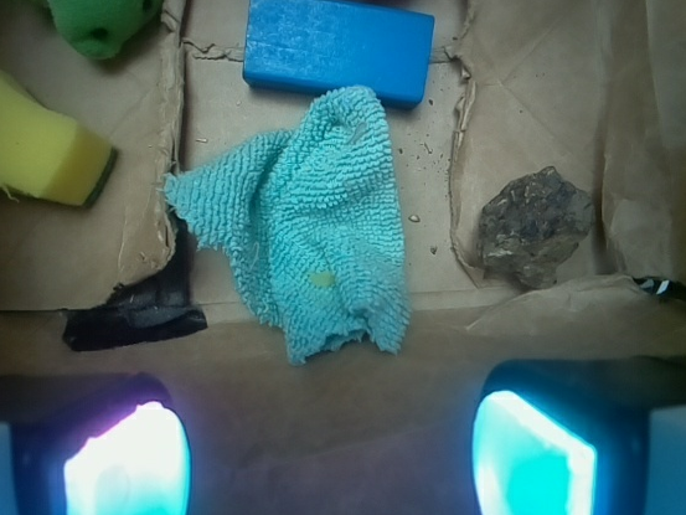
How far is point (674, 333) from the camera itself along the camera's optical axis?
11.5cm

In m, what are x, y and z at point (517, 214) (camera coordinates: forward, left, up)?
(0.133, -0.056, 0.014)

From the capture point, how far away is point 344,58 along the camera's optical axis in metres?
0.134

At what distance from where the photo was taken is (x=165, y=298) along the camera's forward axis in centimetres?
14.5

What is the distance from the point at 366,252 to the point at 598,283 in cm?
8.1

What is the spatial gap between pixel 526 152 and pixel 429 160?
1.43 inches

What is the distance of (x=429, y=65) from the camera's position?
152 mm

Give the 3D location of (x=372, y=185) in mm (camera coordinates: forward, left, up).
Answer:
(128, -9, 22)

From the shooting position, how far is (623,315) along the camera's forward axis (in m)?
0.131

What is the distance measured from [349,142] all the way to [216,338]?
81mm

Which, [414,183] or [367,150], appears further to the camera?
[414,183]

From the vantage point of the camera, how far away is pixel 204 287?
150 millimetres

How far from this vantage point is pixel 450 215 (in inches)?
6.17

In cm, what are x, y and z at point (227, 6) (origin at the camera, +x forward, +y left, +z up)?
(14.5, 4.2, 9.3)

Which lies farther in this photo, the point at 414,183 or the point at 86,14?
the point at 414,183

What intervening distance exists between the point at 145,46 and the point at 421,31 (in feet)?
0.324

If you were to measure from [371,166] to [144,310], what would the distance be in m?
0.094

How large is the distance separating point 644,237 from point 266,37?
0.143m

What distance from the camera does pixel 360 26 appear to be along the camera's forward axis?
13.3 centimetres

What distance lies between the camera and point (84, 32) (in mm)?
122
